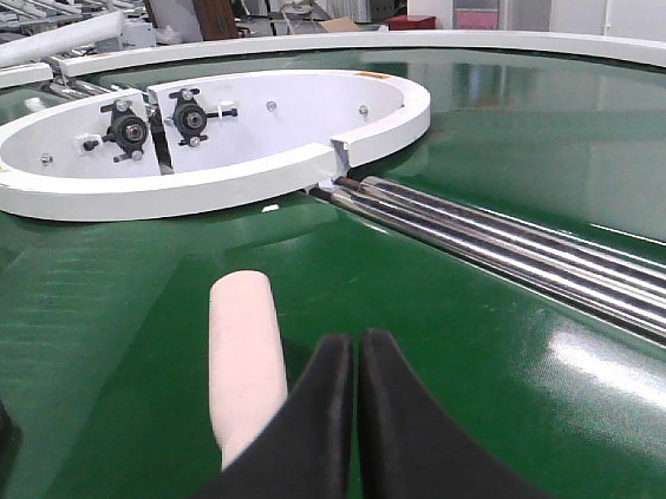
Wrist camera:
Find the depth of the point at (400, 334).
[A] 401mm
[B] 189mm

A

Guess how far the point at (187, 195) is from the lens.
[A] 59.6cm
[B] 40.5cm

A

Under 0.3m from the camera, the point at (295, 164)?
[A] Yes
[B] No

B

